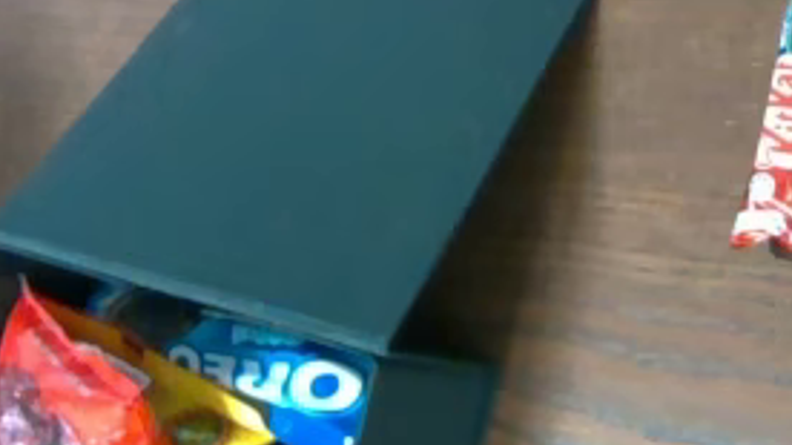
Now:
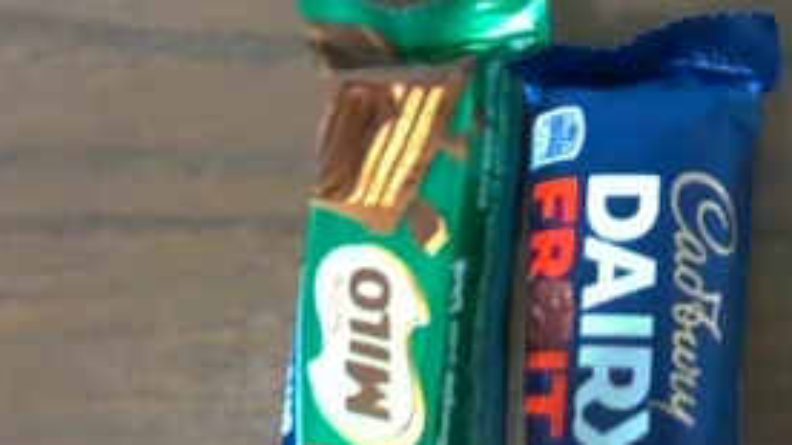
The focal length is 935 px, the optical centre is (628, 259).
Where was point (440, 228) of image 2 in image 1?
out of view
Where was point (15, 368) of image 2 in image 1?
[650, 39]
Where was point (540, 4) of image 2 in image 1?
out of view
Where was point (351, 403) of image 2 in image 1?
out of view
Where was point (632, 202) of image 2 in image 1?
out of view
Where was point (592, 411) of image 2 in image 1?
out of view
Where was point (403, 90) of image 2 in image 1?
out of view
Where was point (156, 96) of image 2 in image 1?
out of view
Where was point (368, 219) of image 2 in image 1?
out of view
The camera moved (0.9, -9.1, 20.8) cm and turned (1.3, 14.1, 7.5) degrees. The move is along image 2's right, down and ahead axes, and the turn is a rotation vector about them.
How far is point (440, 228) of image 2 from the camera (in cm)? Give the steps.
In image 1: out of view, so can't triangulate
Depth ≈ 12.5 cm
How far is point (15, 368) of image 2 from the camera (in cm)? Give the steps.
In image 1: (650, 39)
Lens distortion: small
With the camera's turn undone = (650, 39) rotated by (-1.3, -14.1, -7.5) degrees = (389, 70)
Parallax in x = 389 − 15 = 374 px
Pixels from centre = 389 − 628 = -239 px
Depth = (focal length × move right − pixels from centre × move ahead) ÷ parallax = (935 × 0.9 − (-239) × 20.8) ÷ 374 = (841.5 − (-4971.2)) ÷ 374 = 5812.7 ÷ 374 = 15.5 cm
